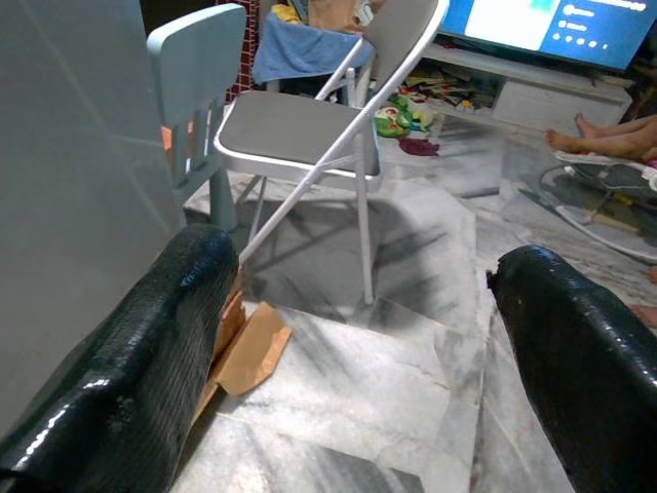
Of the two, the surface at (258, 313) and the small pale-blue chair at (201, 62), the one nearest the camera is the small pale-blue chair at (201, 62).
In camera coordinates, the surface at (371, 342) has a depth of 100.5 cm.
The surface at (590, 357) appears at a camera distance of 6.8 cm.
From where the picture was taken, the surface at (138, 206) is about 61.9 cm away.
Between the surface at (329, 292) and the surface at (448, 425), the one closer to the camera is the surface at (448, 425).
